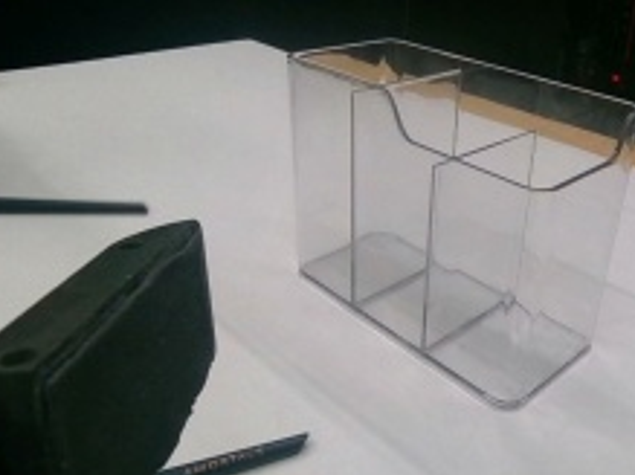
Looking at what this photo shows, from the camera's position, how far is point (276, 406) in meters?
0.229

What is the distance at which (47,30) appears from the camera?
1.166m

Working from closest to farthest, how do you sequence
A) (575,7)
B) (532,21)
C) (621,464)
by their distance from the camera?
(621,464) → (532,21) → (575,7)

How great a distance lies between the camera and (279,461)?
8.16 inches

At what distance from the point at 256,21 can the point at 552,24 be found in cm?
74.0

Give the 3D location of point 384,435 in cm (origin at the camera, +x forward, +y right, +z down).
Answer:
(21.3, 2.3, 6.6)

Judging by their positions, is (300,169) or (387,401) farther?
(300,169)

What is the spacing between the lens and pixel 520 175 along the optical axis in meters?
0.237

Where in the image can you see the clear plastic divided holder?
(459, 212)

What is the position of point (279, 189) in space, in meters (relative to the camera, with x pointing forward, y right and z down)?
(0.386, -0.021, -0.029)

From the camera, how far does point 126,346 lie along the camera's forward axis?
72mm

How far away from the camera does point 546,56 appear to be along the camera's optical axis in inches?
61.49

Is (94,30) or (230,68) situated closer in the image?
(230,68)

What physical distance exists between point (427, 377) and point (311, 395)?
0.043m

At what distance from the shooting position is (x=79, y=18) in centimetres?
119.1

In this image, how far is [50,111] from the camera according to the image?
0.506 meters

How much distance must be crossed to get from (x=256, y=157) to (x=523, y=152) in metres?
0.229

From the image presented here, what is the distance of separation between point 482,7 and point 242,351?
4.917ft
